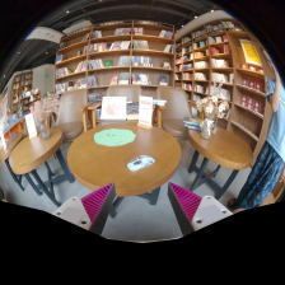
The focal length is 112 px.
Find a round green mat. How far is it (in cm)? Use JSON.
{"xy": [114, 136], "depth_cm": 64.2}
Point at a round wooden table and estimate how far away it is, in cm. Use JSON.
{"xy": [96, 166], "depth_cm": 41.6}
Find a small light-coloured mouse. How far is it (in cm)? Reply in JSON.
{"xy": [140, 163], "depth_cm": 43.2}
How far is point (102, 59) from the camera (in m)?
1.80
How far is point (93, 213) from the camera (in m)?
0.08
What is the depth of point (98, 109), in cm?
221.1
